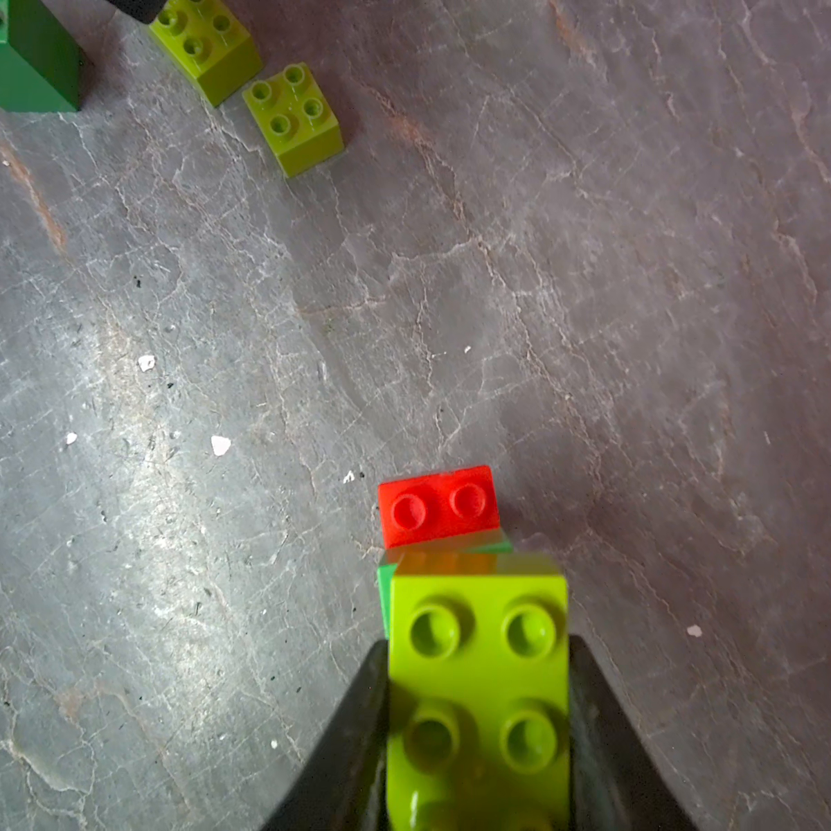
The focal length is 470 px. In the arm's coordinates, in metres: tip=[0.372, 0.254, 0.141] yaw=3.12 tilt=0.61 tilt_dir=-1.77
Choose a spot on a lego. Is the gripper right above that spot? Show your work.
Lego: pixel (1, 41)
Where the gripper would land: (471, 672)
Gap right in the image: about -0.175 m
Gap up in the image: about 0.189 m
Image right, in the arm's axes = (cos(yaw), sin(yaw)) = (cos(3.12), sin(3.12)) = (-1.000, 0.022)
Image up, in the arm's axes = (-sin(yaw), cos(yaw)) = (-0.022, -1.000)
Move = gap right * image right + gap up * image up = -0.175 * (-1.000, 0.022) + 0.189 * (-0.022, -1.000) = (0.171, -0.193) m
New position = tip + move = (0.372, 0.254) + (0.171, -0.193) = (0.543, 0.061) m
Distance to move = sqrt(0.171^2 + (-0.193)^2) = 0.258 m
Lined up (within 0.02 m)? 0.258 >= 0.02, so no
